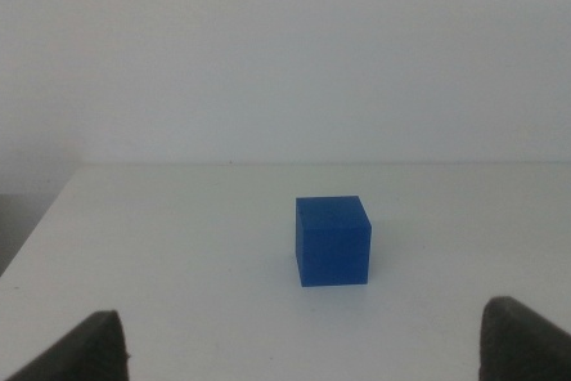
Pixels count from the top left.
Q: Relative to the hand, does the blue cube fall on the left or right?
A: right
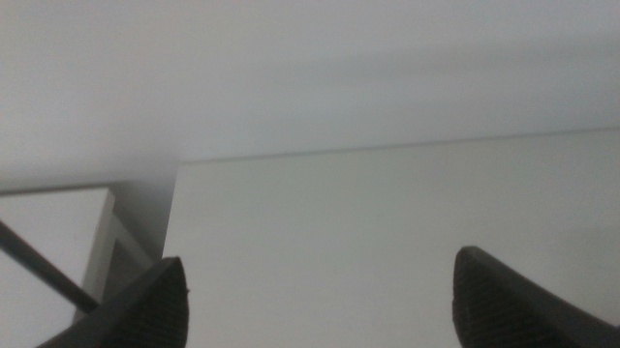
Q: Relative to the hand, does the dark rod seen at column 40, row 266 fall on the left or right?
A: left
